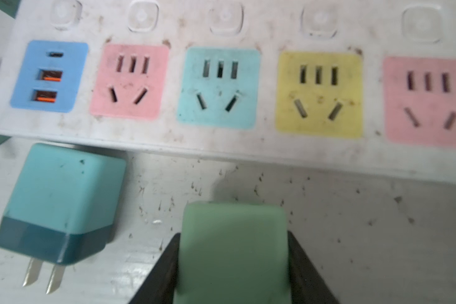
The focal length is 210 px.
Query: Which direction, right or left, would a robot push the power strip to get it to the teal plug located at (65, 194)?
Result: left
Query: The yellow socket located at (320, 95) doesn't move. Which way, right or left, does the green plug located at (233, 258) need to travel in the image to reach it?
Result: right
Query: Is the teal socket located at (219, 87) sitting left or right of the teal plug located at (65, 194) in the photo?
Result: right
Query: From what you can see on screen, is the teal plug located at (65, 194) up or down from the teal socket located at (219, 87)?
Result: down
Query: quick one: in the image, would the green plug located at (233, 258) go down or up to get to the teal plug located at (65, 194)?
Result: up
Query: Assess: is the yellow socket located at (320, 95) too wide for a finger spread of 7.9 cm? Yes or no?
Result: no
Query: Does the teal socket located at (219, 87) have a width below 5 cm? Yes or no?
Result: yes
